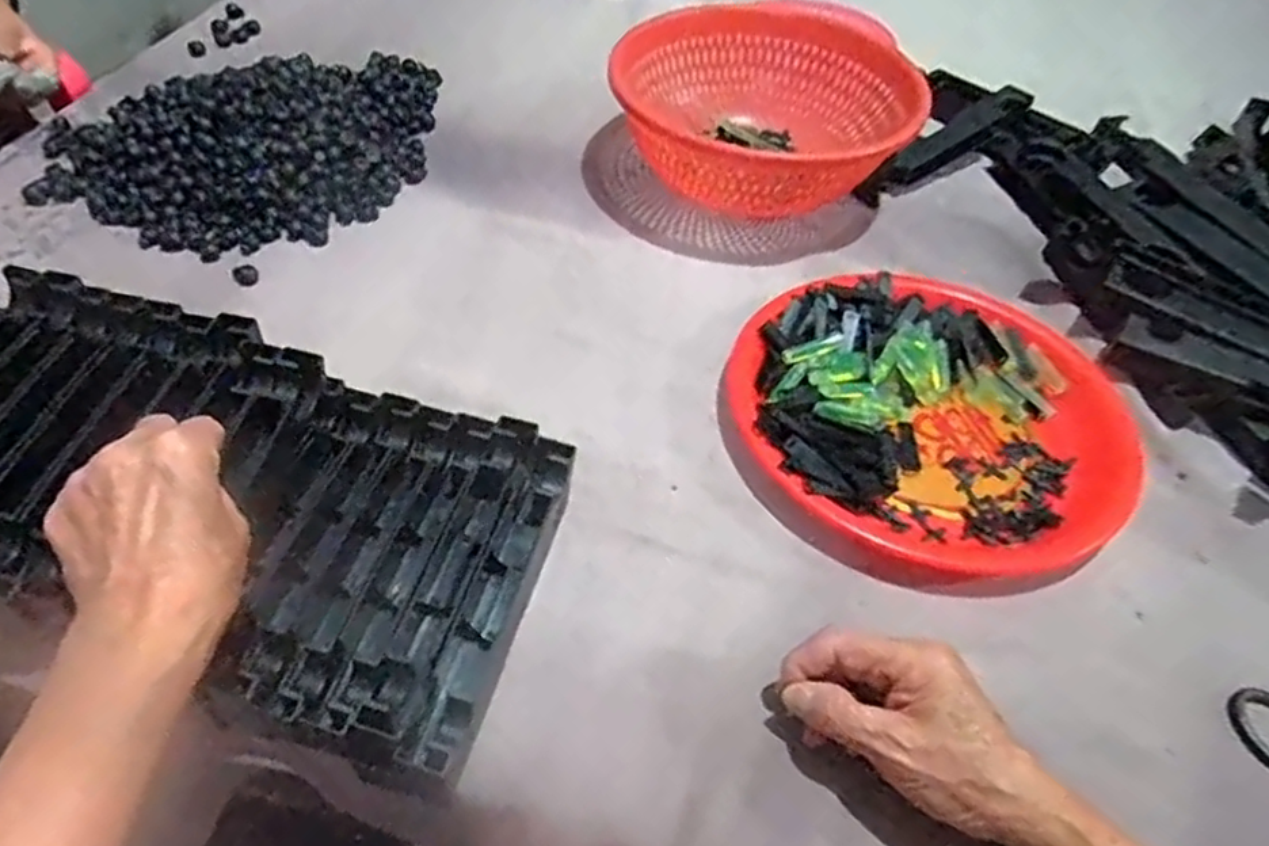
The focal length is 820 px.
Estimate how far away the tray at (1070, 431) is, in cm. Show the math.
Edges: (721, 431), (1142, 434)
Real size ≈ 28.5 cm
Apparent size = sqrt((1142 - 721)^2 + (434 - 431)^2) = 421 px
Depth = focal length * real size / apparent size = 820 * 28.5 / 421 = 55.5 cm
